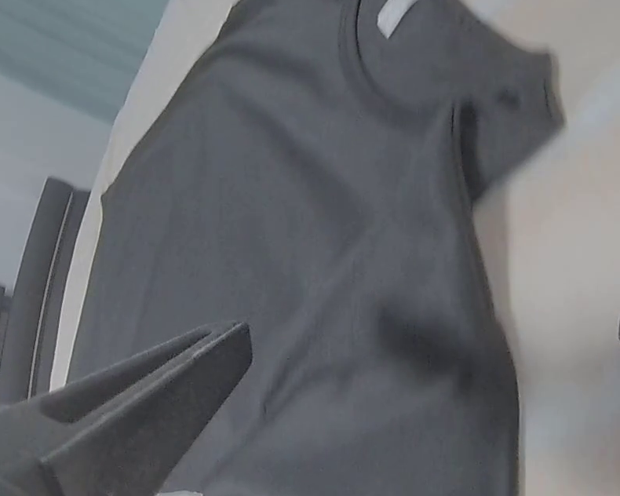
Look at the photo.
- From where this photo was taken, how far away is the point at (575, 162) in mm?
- Roughly 101 millimetres
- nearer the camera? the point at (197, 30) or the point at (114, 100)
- The point at (197, 30)
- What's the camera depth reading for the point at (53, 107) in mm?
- Roughly 2258 millimetres
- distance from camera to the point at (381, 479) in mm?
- Roughly 133 millimetres
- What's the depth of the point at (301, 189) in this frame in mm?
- Roughly 209 millimetres
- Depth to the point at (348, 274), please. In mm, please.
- Roughly 167 millimetres
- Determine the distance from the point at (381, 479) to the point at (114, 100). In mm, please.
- Roughly 2673 millimetres
